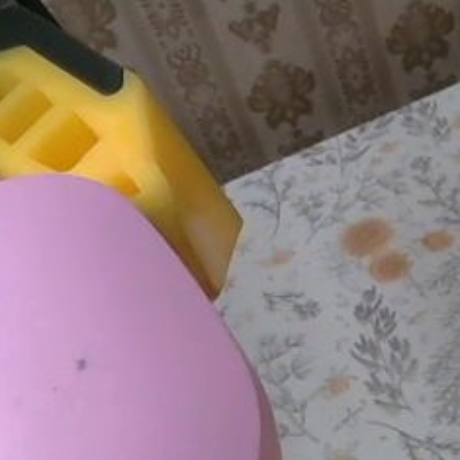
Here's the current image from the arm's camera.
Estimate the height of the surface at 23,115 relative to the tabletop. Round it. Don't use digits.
Thirty-two centimetres.
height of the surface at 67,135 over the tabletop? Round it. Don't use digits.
Thirty-two centimetres.
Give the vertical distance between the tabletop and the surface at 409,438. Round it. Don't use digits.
Zero centimetres.
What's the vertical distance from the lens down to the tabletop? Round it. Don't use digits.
Thirty-seven centimetres.
